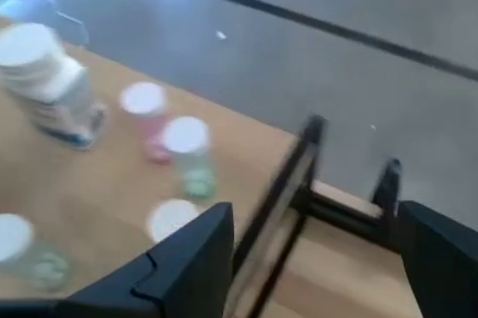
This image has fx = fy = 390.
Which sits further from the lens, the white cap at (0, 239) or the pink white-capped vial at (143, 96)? the pink white-capped vial
